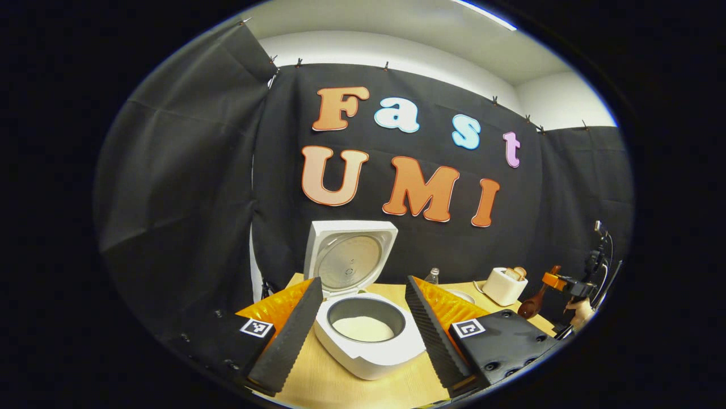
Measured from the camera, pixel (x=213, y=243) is 0.54 meters away.
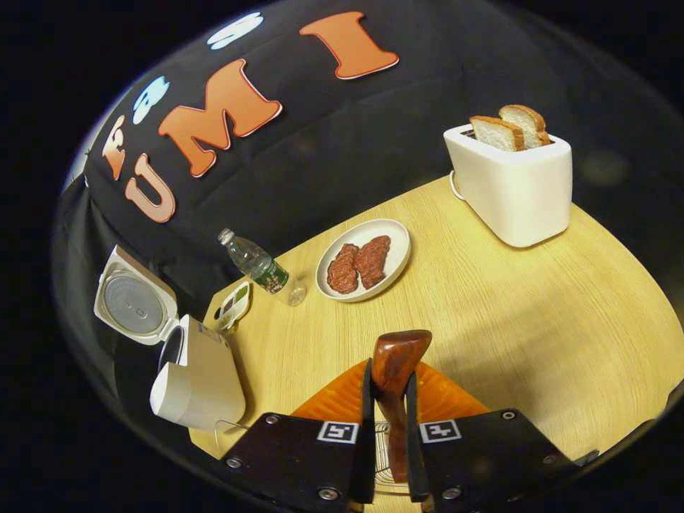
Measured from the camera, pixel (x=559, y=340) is 0.15 meters away.
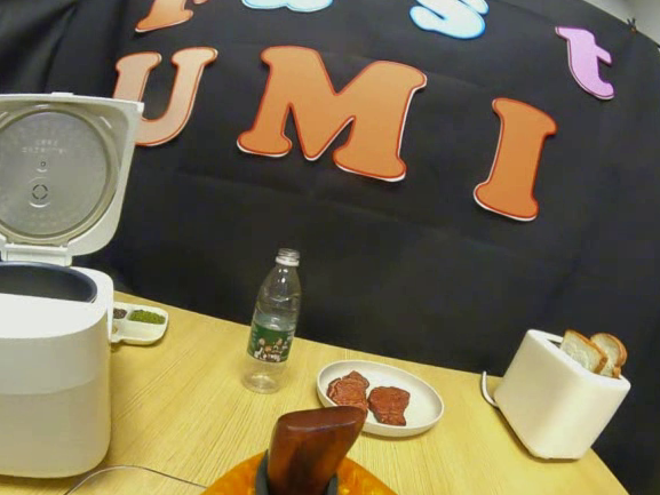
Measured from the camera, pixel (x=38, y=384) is 0.17 meters away.
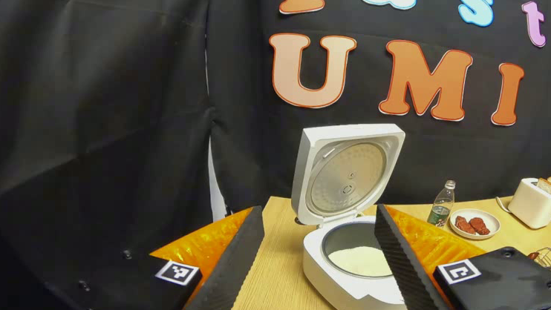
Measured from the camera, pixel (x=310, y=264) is 0.44 meters away.
